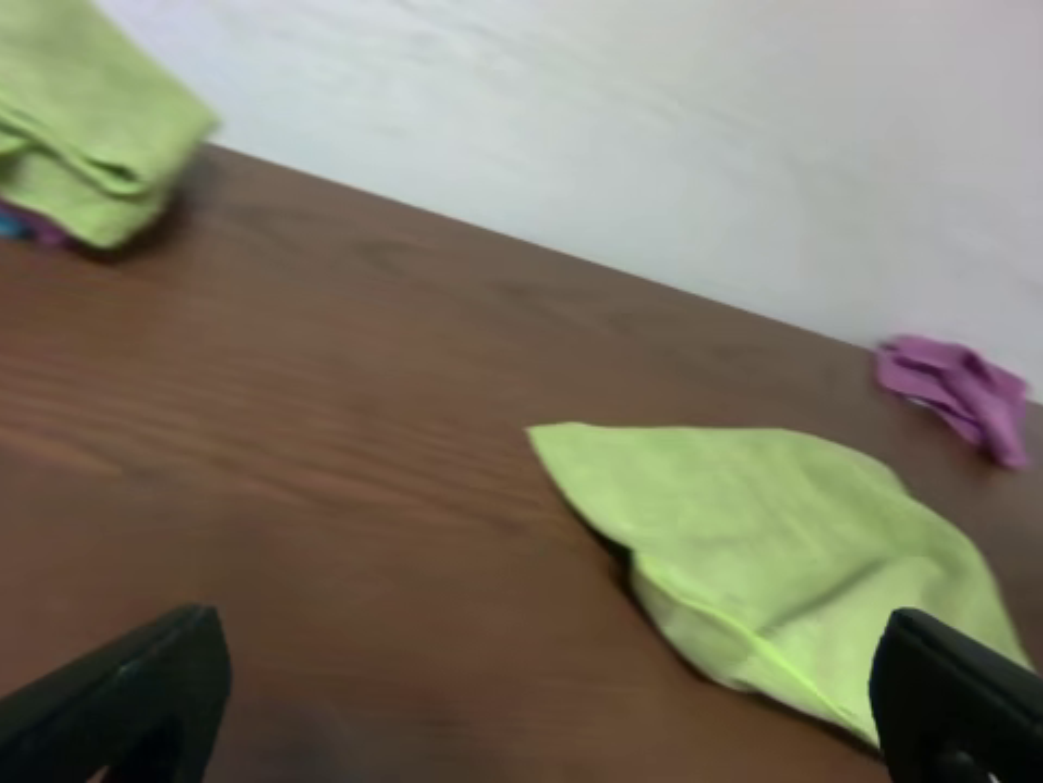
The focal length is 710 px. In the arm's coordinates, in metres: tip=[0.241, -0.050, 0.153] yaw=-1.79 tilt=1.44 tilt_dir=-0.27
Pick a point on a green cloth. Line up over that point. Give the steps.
Green cloth: at (783, 540)
Spot straight below the gripper: below the picture
Gap right in the picture ~ 0.228 m
Gap up in the picture ~ 0.249 m
Picture right, in the arm's axes = (cos(yaw), sin(yaw)) = (cos(-1.79), sin(-1.79)) = (-0.217, -0.976)
Picture up, in the arm's axes = (-sin(yaw), cos(yaw)) = (0.976, -0.217)
Move = gap right * picture right + gap up * picture up = 0.228 * (-0.217, -0.976) + 0.249 * (0.976, -0.217) = (0.194, -0.277) m
New position = tip + move = (0.241, -0.050) + (0.194, -0.277) = (0.435, -0.327) m
Distance to move = sqrt(0.194**2 + (-0.277)**2) = 0.338 m
Lined up before the move (within 0.02 m)? 0.338 >= 0.02, so no
